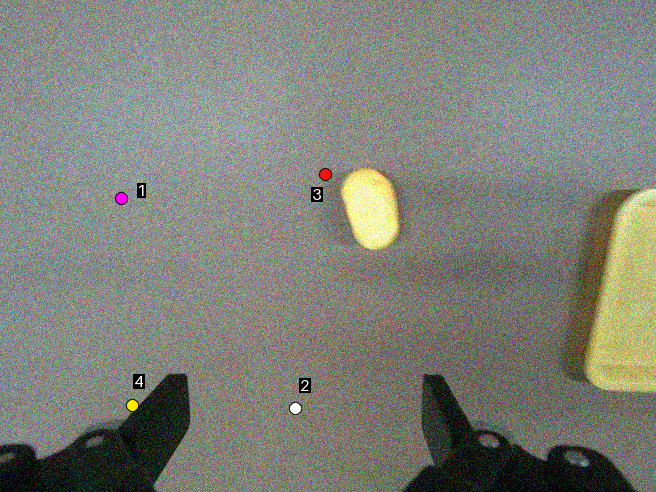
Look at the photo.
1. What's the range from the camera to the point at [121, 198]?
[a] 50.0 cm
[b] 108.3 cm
[a] 50.0 cm
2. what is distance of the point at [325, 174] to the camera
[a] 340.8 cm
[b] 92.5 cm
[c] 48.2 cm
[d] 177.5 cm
[c] 48.2 cm
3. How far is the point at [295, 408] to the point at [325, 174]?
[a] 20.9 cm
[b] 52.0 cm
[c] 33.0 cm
[c] 33.0 cm
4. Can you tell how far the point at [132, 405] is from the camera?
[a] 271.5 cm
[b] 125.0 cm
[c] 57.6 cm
[c] 57.6 cm
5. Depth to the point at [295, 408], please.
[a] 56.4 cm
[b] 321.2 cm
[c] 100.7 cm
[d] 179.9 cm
[a] 56.4 cm
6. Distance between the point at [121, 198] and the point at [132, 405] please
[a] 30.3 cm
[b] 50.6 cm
[a] 30.3 cm
